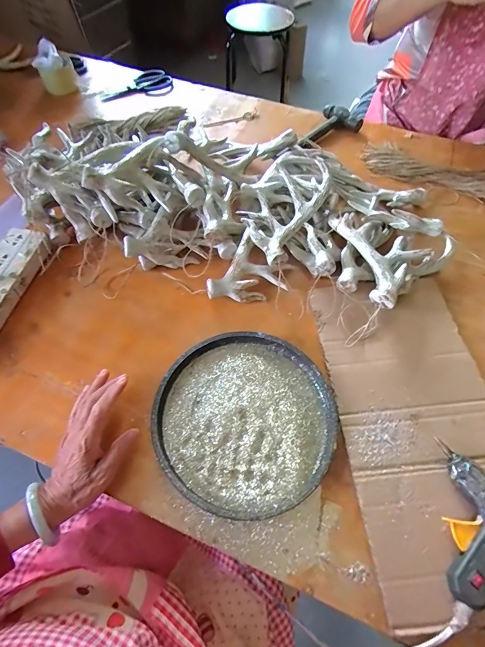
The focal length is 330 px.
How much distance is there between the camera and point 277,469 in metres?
0.40

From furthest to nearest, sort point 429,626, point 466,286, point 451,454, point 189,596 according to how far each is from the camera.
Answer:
point 466,286 → point 189,596 → point 451,454 → point 429,626

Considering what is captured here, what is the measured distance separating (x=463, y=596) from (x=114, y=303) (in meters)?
0.57

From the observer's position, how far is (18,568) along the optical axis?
1.322ft

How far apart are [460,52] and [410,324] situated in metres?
0.69

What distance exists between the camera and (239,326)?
1.684 feet

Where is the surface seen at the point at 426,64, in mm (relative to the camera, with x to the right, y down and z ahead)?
(426, -601, 762)

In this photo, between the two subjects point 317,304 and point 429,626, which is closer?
point 429,626

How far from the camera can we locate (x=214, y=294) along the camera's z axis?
1.646 feet

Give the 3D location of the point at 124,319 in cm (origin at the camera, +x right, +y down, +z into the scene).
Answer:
(-19.1, -0.6, 53.2)

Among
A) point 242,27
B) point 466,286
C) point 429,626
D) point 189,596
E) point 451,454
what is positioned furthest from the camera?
point 242,27

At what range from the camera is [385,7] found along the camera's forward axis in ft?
2.14

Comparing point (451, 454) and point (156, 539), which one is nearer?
point (451, 454)

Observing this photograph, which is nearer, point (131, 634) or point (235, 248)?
point (131, 634)

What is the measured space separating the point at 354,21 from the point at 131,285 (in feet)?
2.53

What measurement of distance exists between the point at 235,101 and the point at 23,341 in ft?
2.54

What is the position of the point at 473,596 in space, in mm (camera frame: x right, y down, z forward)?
(228, 268, 324)

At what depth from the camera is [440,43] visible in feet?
2.40

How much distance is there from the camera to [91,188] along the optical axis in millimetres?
495

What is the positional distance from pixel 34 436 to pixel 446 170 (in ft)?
2.89

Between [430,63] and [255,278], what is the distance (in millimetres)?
711

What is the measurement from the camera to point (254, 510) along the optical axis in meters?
0.38

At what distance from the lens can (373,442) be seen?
1.372 feet
